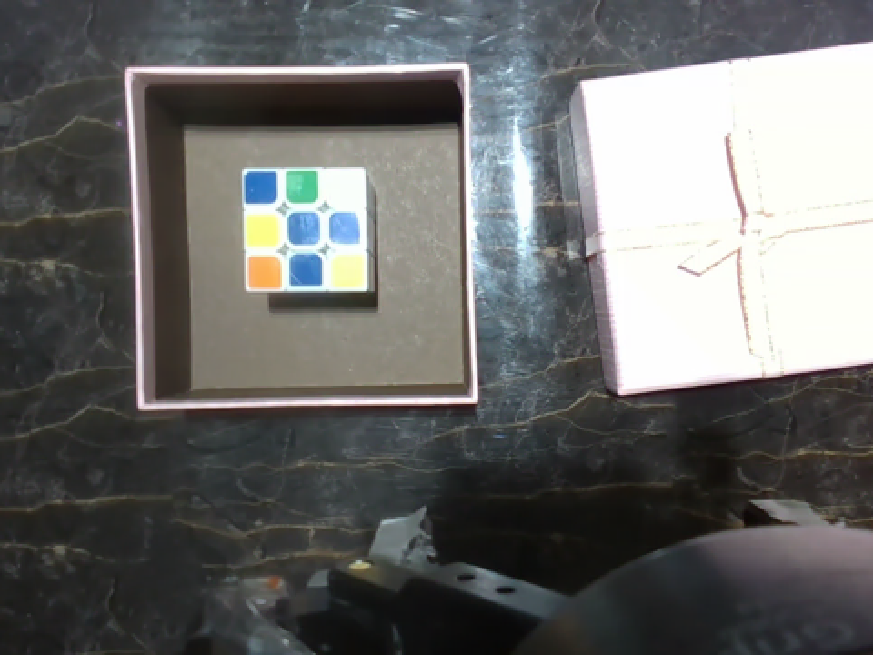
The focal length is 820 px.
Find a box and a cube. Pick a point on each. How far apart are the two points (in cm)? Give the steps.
Box: at (752, 219), depth ≈ 38.6 cm
Cube: at (308, 206), depth ≈ 36.6 cm
Difference in the image plane ≈ 20.4 cm
Depth difference = 38.6 - 36.6 = 2.0 cm
Total distance = sqrt(difference in the image plane^2 + depth difference^2) = sqrt(20.4^2 + 2.0^2) = 20.5 cm
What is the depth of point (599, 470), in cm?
42.6
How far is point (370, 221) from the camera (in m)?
0.39
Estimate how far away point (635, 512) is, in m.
0.43
